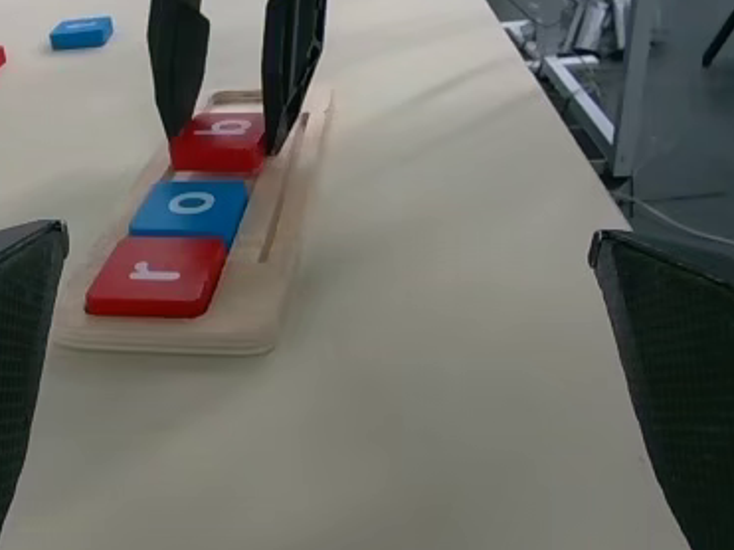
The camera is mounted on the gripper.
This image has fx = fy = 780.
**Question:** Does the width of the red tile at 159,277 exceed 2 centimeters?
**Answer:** Yes.

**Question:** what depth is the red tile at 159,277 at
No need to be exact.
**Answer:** 20 centimeters.

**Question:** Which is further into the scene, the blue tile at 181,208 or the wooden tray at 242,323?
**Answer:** The blue tile.

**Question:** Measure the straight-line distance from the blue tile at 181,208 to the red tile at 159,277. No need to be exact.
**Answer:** 3 centimeters.

